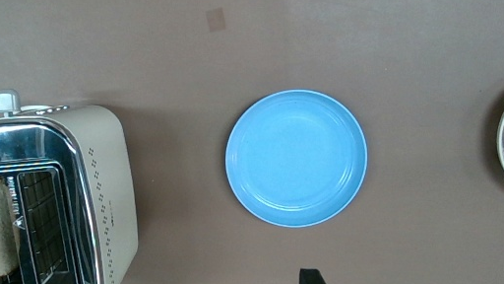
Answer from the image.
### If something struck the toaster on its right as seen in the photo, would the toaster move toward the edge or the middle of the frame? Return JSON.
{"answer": "the edge"}

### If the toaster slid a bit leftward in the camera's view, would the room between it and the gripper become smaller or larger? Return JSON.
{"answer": "larger"}

